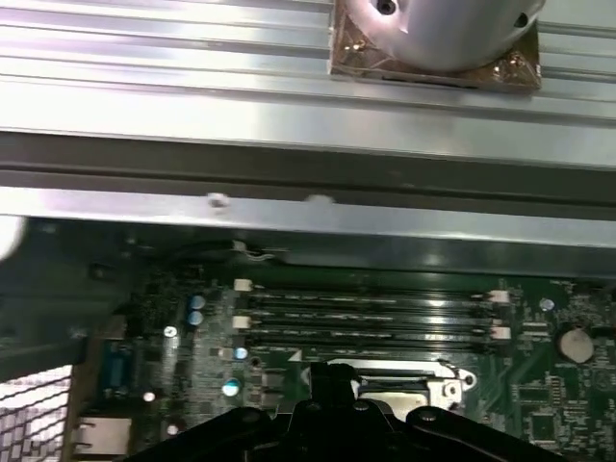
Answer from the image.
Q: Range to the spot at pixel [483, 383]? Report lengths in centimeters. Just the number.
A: 22.6
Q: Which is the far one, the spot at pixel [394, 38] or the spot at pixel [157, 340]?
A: spot at pixel [394, 38]
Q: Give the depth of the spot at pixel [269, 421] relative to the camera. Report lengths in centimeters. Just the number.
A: 10.8
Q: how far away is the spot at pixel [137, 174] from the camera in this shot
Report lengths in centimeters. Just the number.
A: 8.4
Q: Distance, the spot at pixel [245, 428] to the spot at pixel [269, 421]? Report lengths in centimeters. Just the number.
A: 0.7
